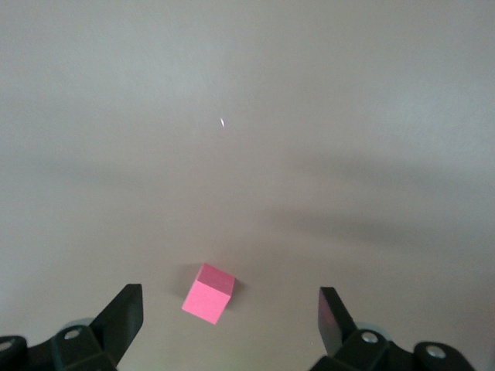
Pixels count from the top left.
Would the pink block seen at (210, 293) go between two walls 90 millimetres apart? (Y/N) Y
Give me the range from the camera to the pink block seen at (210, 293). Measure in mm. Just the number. 474
